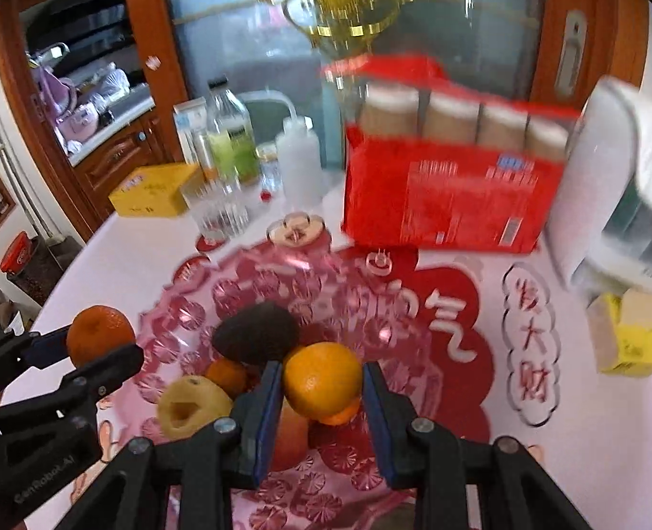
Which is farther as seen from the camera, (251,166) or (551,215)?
(251,166)

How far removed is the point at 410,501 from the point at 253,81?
61.9 cm

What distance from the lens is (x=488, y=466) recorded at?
0.058m

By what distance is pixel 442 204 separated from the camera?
0.307 meters

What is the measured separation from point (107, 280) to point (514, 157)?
0.579 m

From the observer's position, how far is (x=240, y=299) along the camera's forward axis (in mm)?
289

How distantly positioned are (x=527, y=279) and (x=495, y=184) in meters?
0.146

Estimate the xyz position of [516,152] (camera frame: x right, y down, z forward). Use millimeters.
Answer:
(208, -130, 256)

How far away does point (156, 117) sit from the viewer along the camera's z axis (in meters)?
1.247

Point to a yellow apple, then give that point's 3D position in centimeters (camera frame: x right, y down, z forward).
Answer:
[191,406], at (-10.2, 10.5, 18.5)

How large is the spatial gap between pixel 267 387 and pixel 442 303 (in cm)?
26.9

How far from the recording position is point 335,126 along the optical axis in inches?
18.96

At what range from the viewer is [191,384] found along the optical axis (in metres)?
0.196

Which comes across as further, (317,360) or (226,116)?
(226,116)

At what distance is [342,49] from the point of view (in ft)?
1.199

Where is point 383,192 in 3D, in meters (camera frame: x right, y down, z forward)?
(0.062, -0.080, 0.308)

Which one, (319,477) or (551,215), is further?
(551,215)

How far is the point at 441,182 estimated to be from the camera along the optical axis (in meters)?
0.288

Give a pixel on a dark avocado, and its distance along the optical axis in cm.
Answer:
(256, 332), 23.9 cm
